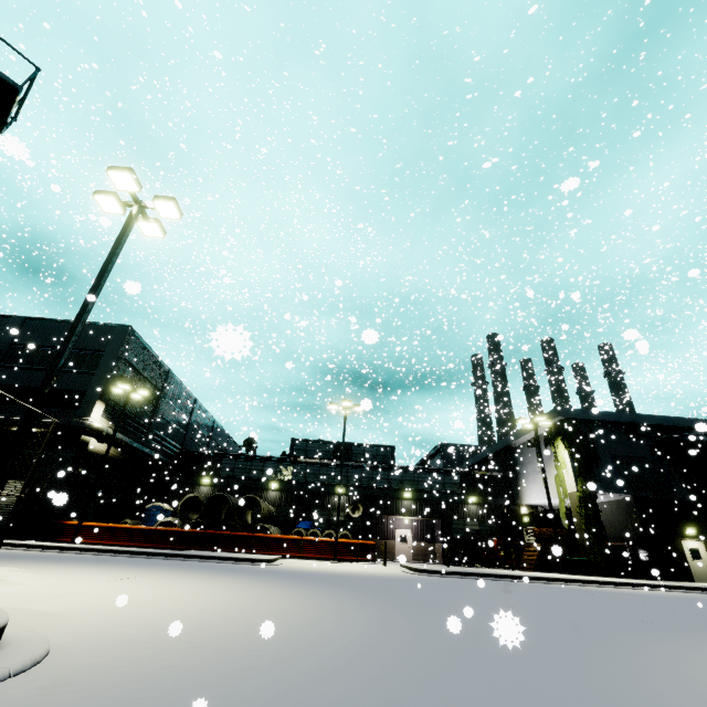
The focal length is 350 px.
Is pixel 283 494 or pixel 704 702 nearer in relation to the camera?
pixel 704 702

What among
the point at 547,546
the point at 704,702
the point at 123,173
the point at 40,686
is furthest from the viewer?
the point at 547,546

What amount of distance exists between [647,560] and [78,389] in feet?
131

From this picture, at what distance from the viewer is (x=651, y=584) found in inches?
698

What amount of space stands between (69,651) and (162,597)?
12.5 feet

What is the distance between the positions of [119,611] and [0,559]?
432 inches

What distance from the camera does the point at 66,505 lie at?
22.9 meters

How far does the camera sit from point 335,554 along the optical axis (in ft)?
70.3

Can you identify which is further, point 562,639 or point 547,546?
point 547,546

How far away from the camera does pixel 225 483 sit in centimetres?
3166

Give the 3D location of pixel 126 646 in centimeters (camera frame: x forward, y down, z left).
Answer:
(369, 306, 237)

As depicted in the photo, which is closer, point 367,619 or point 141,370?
point 367,619

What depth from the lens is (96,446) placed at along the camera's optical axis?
25.3 m

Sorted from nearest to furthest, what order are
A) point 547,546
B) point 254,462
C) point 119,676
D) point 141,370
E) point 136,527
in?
point 119,676 < point 136,527 < point 547,546 < point 141,370 < point 254,462

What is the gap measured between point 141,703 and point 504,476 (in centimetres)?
3678

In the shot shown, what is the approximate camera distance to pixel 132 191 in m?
10.5

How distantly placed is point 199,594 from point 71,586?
272 cm

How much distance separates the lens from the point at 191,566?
556 inches

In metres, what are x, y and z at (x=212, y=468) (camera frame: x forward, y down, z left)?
(32.16, 10.50, 12.81)

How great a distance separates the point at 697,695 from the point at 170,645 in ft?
17.3

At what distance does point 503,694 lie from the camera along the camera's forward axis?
10.2 feet

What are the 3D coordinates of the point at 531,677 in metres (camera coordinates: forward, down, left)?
(3.54, 3.25, -1.79)

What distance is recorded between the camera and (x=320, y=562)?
2038 centimetres
